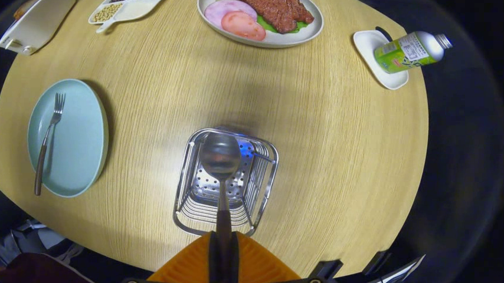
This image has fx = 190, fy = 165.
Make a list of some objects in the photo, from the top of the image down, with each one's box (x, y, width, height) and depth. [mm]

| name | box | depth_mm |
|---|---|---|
| pink round slice | [221, 11, 45, 30] | 211 |
| light blue plate | [27, 79, 82, 119] | 244 |

